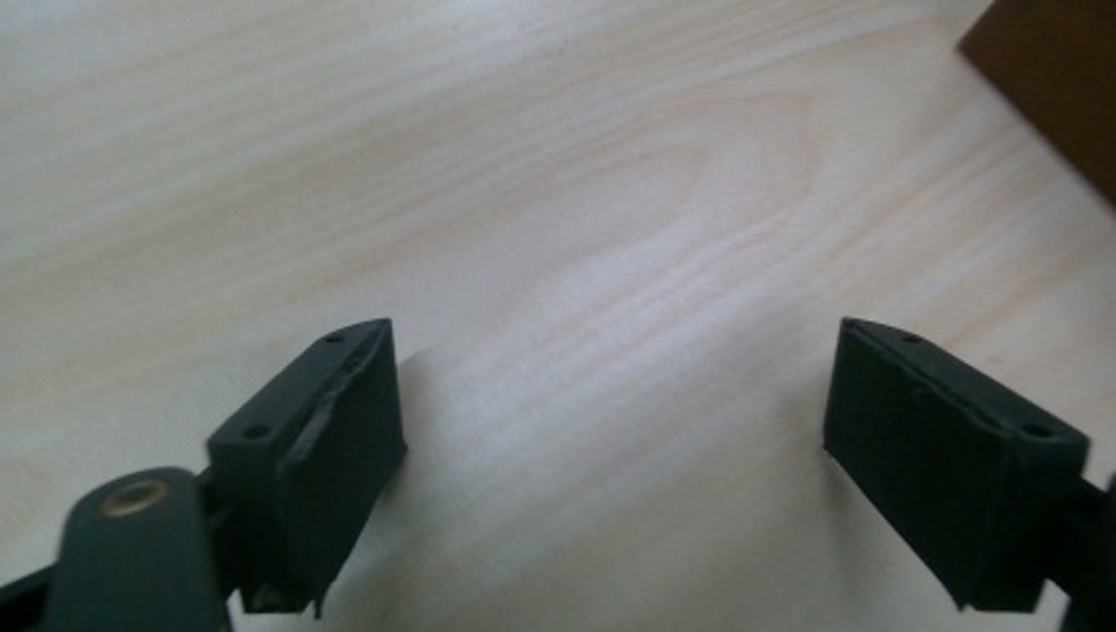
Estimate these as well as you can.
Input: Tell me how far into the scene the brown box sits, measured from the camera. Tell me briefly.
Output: 122 mm.
